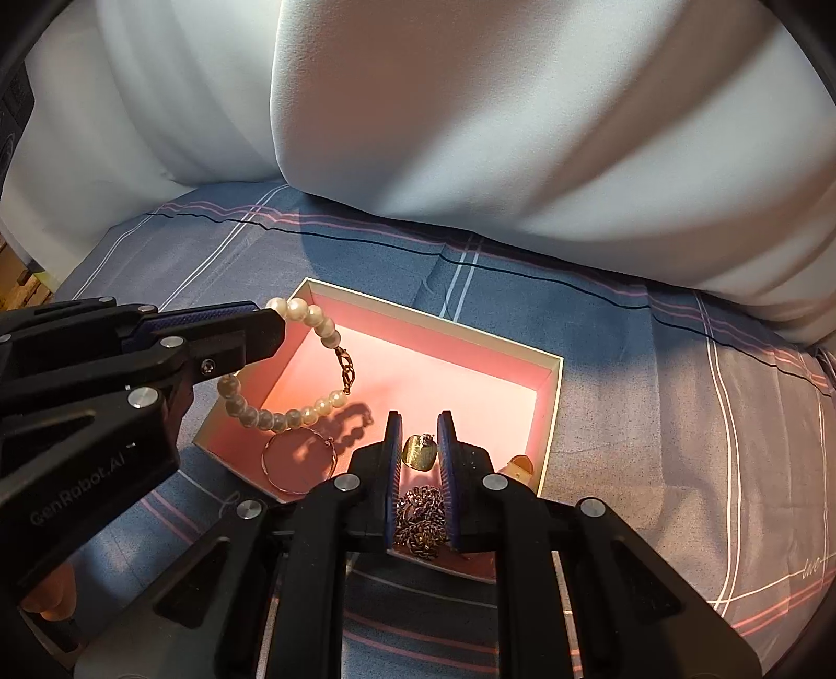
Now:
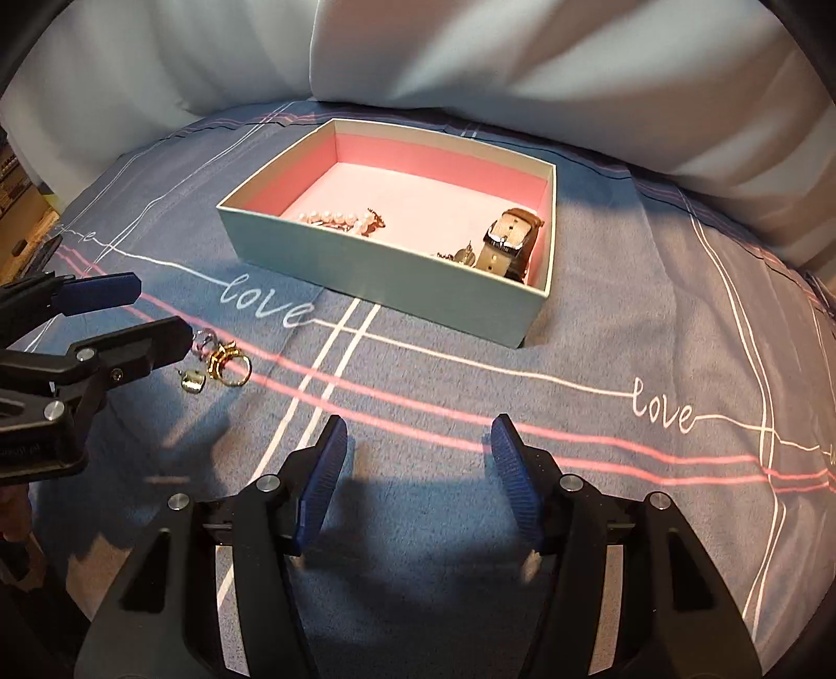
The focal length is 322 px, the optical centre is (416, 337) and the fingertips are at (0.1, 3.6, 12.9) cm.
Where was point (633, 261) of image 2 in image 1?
[631, 450]
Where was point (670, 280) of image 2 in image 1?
[662, 480]
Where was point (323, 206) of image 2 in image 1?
[305, 398]
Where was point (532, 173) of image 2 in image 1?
[535, 362]
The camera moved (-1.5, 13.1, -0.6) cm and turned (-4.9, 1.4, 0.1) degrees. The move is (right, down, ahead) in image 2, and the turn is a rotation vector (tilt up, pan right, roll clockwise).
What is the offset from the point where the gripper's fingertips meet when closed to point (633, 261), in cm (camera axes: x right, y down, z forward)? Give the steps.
In image 1: (631, 450)
Lens distortion: too large to triangulate
Depth by eye ≈ 20.6 cm
Right of the camera ≈ 17.0 cm
Down from the camera ≈ -5.9 cm
From the fingertips = (right, down, depth) - fingertips = (17.0, -5.9, 20.6) - (0.1, 3.6, 12.9) = (16.9, -9.5, 7.7) cm
Between the fingers? no
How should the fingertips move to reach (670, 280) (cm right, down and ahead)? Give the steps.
In image 1: (662, 480)
Lens distortion: too large to triangulate
Depth by eye ≈ 18.6 cm
Right of the camera ≈ 19.3 cm
Down from the camera ≈ -4.3 cm
From the fingertips = (right, down, depth) - fingertips = (19.3, -4.3, 18.6) - (0.1, 3.6, 12.9) = (19.2, -7.9, 5.7) cm
Between the fingers? no
